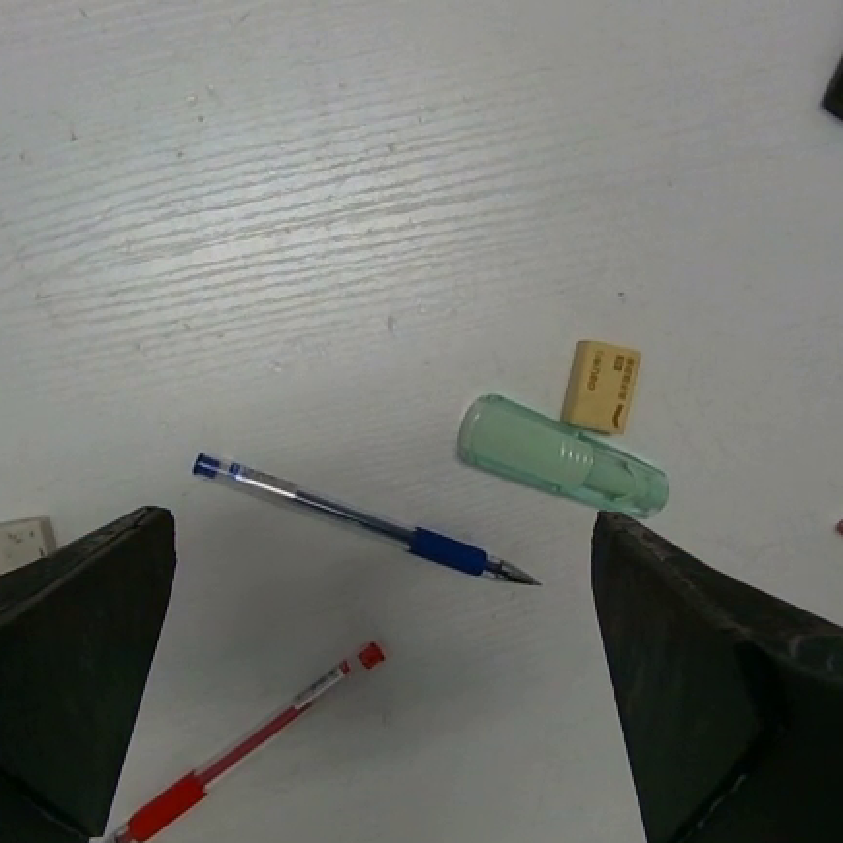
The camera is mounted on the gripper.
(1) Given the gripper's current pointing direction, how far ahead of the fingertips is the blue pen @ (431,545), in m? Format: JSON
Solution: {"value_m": 0.070}
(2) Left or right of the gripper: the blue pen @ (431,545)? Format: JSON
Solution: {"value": "right"}
